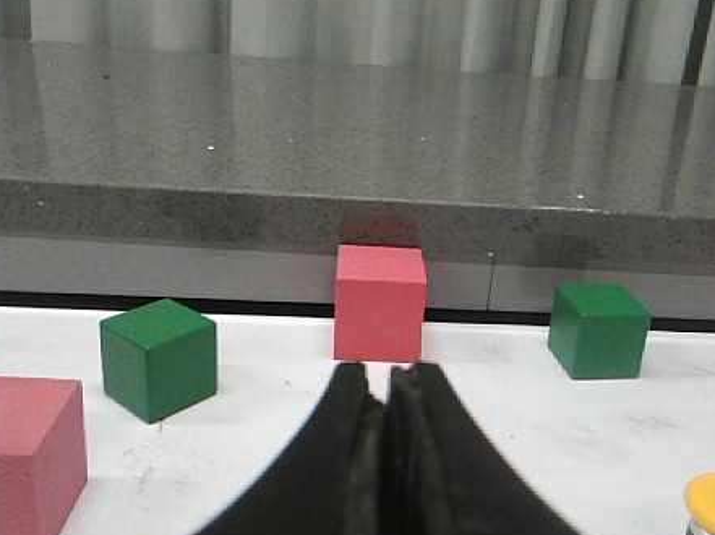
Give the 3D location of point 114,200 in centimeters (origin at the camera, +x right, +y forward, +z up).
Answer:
(-17.1, 56.9, 4.8)

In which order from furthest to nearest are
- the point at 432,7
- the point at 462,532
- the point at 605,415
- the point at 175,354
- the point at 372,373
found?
the point at 432,7 → the point at 372,373 → the point at 605,415 → the point at 175,354 → the point at 462,532

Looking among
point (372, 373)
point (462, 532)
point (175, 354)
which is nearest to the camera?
point (462, 532)

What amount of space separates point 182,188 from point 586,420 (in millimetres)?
313

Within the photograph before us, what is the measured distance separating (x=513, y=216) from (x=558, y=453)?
0.598 feet

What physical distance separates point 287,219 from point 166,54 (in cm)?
63.5

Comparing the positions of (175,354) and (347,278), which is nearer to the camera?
(175,354)

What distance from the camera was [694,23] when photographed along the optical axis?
3.786ft

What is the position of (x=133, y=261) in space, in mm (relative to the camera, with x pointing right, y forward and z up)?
(-163, 593, 4)

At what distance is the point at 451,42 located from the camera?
1.17 m

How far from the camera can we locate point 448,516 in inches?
3.17

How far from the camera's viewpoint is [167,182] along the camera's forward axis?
1.896 ft

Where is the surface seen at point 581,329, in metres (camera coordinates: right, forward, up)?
(0.147, 0.518, -0.041)

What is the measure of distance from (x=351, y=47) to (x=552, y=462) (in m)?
0.86

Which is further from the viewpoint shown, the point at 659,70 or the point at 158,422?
the point at 659,70

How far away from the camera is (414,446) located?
0.332 feet

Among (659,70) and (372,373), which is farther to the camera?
(659,70)

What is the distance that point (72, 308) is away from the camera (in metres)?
0.60

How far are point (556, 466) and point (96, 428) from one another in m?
0.26

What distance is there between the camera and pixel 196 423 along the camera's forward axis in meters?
0.47

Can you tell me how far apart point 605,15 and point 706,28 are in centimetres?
15.6

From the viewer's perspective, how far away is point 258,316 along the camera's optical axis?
1.969 ft

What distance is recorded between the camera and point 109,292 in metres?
0.60
